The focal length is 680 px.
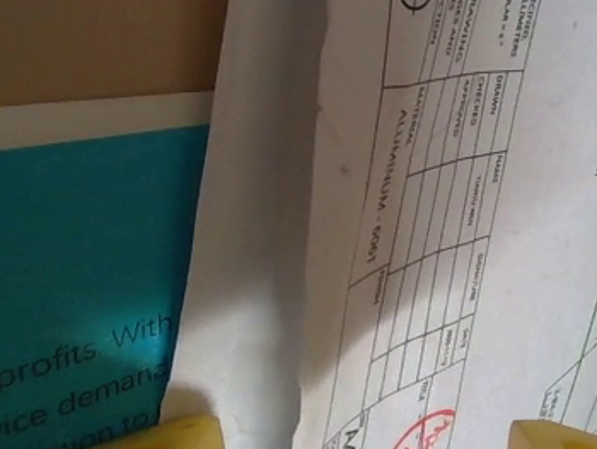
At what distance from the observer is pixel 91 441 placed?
3.37 inches

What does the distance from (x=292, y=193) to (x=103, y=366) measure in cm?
3.2

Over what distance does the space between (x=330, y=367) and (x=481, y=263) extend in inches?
1.45

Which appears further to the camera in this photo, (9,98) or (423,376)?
(423,376)

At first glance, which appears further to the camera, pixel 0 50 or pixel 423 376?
pixel 423 376

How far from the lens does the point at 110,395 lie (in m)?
0.085

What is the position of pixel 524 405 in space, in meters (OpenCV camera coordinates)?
(0.051, 0.041, 0.150)

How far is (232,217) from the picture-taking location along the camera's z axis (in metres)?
0.087

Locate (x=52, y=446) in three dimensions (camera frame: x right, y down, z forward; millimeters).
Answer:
(-29, 26, 82)

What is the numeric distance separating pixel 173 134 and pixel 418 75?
3.6 centimetres

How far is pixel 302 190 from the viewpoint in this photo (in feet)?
0.300

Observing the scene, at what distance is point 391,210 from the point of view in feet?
0.323

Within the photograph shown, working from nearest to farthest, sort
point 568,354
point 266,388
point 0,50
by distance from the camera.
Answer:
1. point 0,50
2. point 266,388
3. point 568,354

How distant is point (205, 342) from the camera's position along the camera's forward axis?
0.091 m

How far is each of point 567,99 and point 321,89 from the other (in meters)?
0.057

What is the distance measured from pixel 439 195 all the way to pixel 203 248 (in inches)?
1.55

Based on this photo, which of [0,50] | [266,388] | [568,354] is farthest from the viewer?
[568,354]

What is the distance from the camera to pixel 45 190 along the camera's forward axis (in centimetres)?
7.1

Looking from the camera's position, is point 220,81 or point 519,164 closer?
point 220,81

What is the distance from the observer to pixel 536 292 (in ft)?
0.445

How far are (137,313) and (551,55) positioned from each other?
0.256 feet

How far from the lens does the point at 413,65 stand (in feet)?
0.298

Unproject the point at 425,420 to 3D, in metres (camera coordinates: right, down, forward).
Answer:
(0.024, 0.037, 0.125)
